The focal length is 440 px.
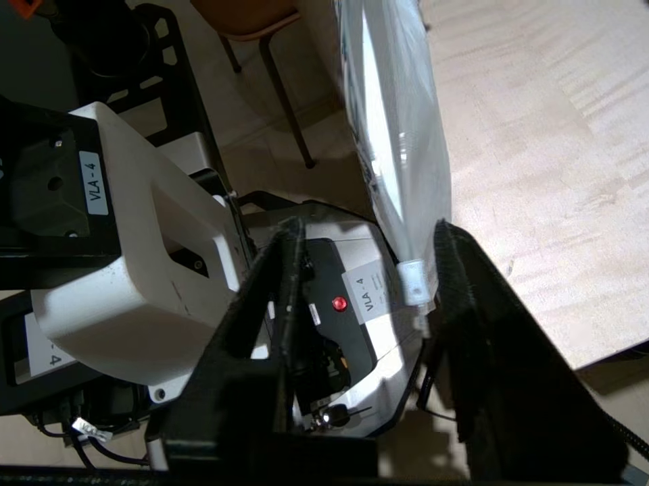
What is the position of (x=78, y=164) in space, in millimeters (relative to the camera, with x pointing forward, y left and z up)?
(238, 136, 43)

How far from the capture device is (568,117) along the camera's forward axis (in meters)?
0.29

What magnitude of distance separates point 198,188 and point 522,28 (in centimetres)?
30.8

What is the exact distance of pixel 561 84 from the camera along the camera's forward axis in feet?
0.97

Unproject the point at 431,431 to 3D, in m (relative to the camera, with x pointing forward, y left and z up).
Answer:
(0.991, -0.246, -0.436)

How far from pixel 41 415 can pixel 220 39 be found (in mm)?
1338

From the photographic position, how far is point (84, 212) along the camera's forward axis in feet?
0.75

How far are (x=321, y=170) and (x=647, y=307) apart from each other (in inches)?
41.26

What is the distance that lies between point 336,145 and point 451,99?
3.165ft

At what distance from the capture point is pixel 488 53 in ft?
1.03

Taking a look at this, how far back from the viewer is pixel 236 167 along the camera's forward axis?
1.33 meters

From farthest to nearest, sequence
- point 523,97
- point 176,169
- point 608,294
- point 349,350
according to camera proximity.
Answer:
1. point 349,350
2. point 176,169
3. point 523,97
4. point 608,294

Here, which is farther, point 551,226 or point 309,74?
point 309,74

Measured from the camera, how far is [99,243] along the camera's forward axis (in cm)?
22.7

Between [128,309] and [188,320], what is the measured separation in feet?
0.19

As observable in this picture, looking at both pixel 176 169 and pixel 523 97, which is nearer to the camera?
pixel 523 97

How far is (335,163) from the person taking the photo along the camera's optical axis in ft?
4.07

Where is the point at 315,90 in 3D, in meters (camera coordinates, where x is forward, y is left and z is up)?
(1.320, 0.031, 0.468)

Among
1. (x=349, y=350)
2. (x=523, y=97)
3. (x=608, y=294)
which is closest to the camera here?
(x=608, y=294)

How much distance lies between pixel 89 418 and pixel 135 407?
45 millimetres

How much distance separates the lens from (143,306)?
9.51 inches

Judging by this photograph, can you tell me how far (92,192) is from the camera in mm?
237

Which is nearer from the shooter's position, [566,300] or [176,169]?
[566,300]
